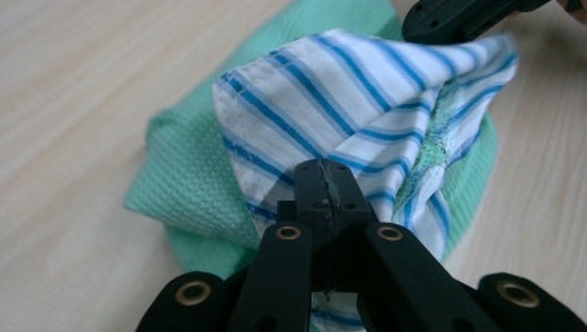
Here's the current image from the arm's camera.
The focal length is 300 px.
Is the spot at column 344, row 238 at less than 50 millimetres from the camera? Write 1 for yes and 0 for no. 0
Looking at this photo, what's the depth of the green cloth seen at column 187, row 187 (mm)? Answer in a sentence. From where the picture was taken, the green cloth seen at column 187, row 187 is about 100 millimetres away.
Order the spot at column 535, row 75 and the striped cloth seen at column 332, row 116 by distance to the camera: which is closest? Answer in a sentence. Looking at the spot at column 535, row 75 and the striped cloth seen at column 332, row 116, the camera sits closer to the striped cloth seen at column 332, row 116.
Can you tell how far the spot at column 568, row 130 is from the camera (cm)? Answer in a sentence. The distance between the lens and the spot at column 568, row 130 is 17.9 centimetres.
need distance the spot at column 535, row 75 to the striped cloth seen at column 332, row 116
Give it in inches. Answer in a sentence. In the real scene, the spot at column 535, row 75 and the striped cloth seen at column 332, row 116 are separated by 6.9 inches, point to point.
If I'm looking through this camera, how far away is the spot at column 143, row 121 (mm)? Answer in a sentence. Measured from the camera, the spot at column 143, row 121 is 142 millimetres away.
